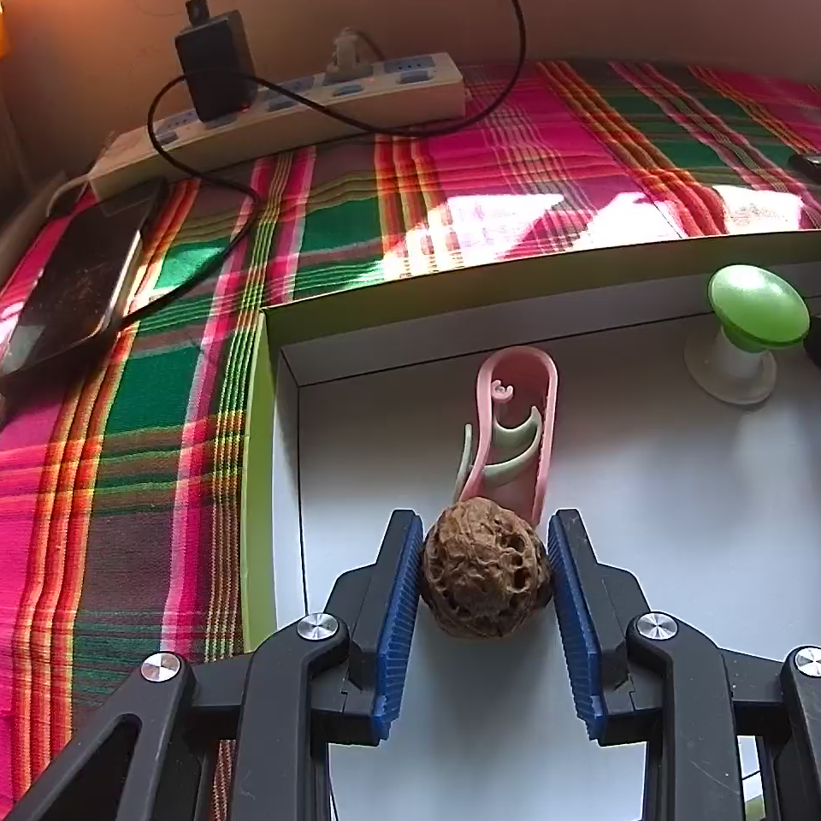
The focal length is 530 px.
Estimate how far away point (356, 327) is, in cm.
14.9
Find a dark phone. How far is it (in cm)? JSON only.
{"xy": [72, 315], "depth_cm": 18.0}
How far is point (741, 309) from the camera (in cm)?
13.7
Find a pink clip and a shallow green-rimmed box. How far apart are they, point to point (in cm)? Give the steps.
Pink clip: pixel (518, 380), depth ~ 14.6 cm
Shallow green-rimmed box: pixel (775, 527), depth ~ 12.9 cm
Offset across the image ~ 8.3 cm
Depth offset = 14.6 - 12.9 = 1.7 cm
Total distance = sqrt(offset across the image**2 + depth offset**2) = sqrt(8.3**2 + 1.7**2) = 8.5 cm
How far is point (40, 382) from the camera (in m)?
0.17
